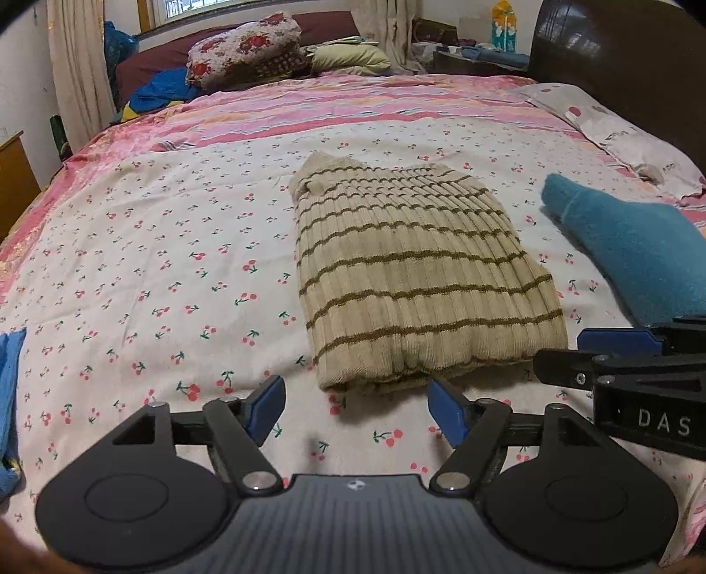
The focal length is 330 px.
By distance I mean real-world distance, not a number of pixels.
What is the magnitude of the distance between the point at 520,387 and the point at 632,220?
0.220m

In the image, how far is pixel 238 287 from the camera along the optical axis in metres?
0.271

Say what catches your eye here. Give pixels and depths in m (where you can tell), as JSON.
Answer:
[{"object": "floral quilt", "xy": [247, 49], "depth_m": 1.149}, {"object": "cherry-print bedsheet", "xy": [155, 274], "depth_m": 0.287}, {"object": "light blue cloth", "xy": [9, 398]}, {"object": "fuzzy teal garment", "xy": [631, 247], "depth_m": 0.231}, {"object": "dark headboard", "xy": [618, 53]}]

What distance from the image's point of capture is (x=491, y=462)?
0.224 ft

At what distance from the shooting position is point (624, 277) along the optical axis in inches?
9.58

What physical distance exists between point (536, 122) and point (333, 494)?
93.1cm

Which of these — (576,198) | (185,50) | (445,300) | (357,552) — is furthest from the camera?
(185,50)

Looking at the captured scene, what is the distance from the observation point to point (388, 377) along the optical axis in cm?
19.0

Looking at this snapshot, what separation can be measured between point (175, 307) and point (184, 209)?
0.600 ft

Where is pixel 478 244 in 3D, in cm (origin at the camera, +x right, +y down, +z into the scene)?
(9.1, -4.6, 23.2)

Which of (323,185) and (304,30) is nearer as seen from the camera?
(323,185)

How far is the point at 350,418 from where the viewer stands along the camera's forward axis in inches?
8.11

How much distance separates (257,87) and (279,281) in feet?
3.502

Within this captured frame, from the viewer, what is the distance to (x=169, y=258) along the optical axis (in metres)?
0.304

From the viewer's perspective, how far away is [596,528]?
37 mm

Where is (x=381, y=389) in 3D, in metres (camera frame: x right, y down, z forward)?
(0.016, 0.054, 0.209)

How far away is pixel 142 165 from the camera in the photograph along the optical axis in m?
0.446

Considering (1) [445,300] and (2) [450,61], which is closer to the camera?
(1) [445,300]
